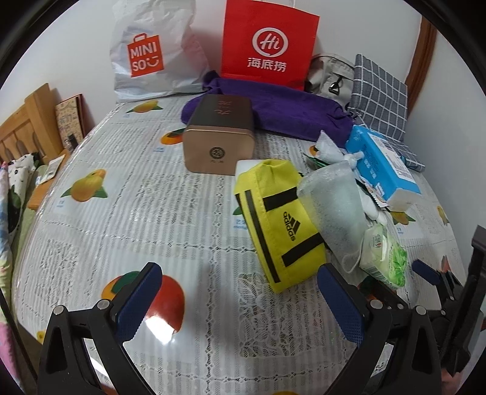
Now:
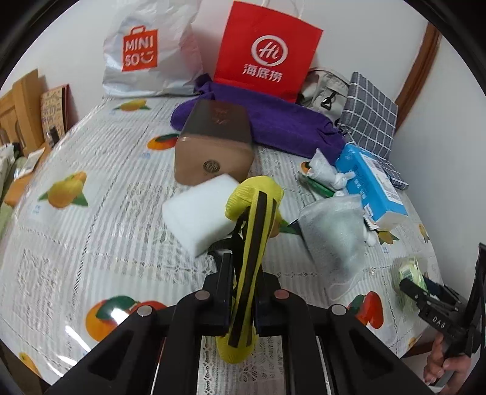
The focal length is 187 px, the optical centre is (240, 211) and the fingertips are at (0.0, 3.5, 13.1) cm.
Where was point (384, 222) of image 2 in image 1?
[396, 201]
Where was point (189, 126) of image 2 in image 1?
[194, 119]
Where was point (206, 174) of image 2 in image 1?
[213, 161]
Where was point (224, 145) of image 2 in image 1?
[226, 133]
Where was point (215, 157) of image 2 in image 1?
[219, 144]
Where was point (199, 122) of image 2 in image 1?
[203, 114]
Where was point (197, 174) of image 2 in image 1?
[205, 161]
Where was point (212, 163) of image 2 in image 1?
[217, 150]
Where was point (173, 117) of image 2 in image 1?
[183, 114]
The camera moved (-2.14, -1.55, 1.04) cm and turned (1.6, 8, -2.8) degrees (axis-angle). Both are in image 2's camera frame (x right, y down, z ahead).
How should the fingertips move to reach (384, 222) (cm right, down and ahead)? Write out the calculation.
Match in image 1: (396, 201)
Lens distortion: too large to triangulate
Estimated depth ≈ 23.0 cm
Right of the camera ≈ 22.7 cm
Down from the camera ≈ 1.7 cm
Offset = (right, down, depth) − fingertips = (22.7, 1.7, 23.0) − (0.0, 3.5, 13.1) = (22.7, -1.8, 9.9) cm
Between the fingers? no
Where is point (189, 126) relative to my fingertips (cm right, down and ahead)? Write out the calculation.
Match in image 1: (194, 119)
Lens distortion: noticeable, but triangulation still works here
Without the rotation = (194, 119) rotated by (-1.6, -8, 2.8) degrees = (171, 119)
Disparity in x = 171 − 189 = -18 px
Pixels from centre = 171 − 240 = -69 px
Depth = (focal length × move right − pixels from centre × move ahead) ÷ disparity = (187 × (-2.14) − (-69) × 1.04) ÷ (-18) = (-400.18 − (-71.76)) ÷ (-18) = -328.42 ÷ (-18) = 18.2 cm
Right of the camera ≈ -5.4 cm
Down from the camera ≈ -9.1 cm
Offset = (right, down, depth) − fingertips = (-5.4, -9.1, 18.2) − (0.0, 3.5, 13.1) = (-5.4, -12.6, 5.1) cm
Between the fingers? no
